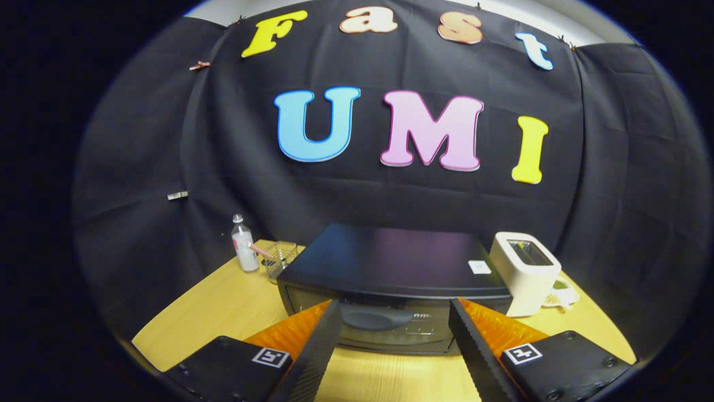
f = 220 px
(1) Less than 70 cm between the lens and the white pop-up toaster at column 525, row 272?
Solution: Yes
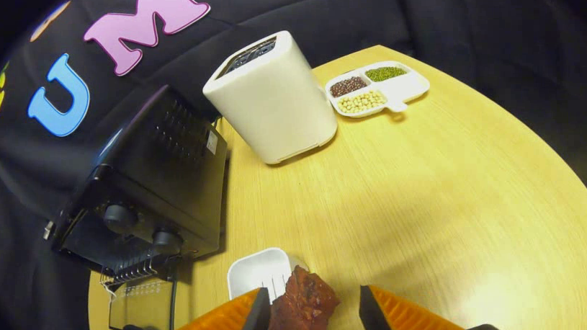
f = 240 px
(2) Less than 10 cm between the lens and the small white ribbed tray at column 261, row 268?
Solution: No
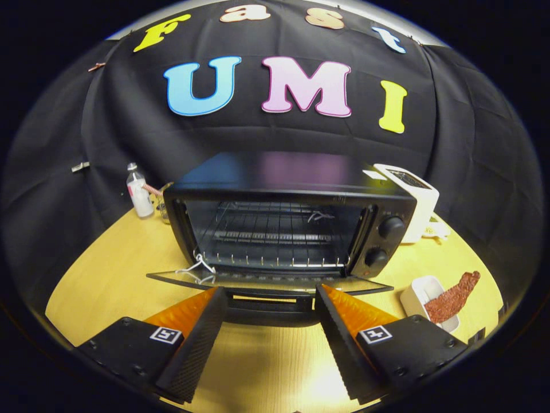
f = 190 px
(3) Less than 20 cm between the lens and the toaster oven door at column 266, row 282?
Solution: No
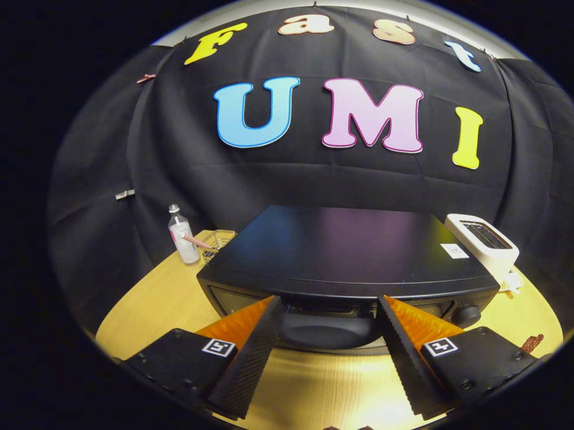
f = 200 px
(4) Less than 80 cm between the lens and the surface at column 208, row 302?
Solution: Yes
